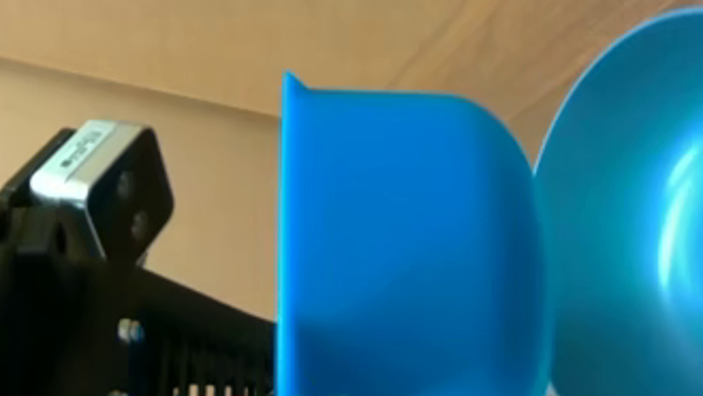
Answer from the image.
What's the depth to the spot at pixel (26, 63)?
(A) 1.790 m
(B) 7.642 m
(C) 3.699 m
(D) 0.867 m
(D) 0.867 m

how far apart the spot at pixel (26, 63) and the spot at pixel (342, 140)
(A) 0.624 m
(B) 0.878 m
(B) 0.878 m

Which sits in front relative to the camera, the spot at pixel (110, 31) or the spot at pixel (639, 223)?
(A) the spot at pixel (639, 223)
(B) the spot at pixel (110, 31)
(A) the spot at pixel (639, 223)

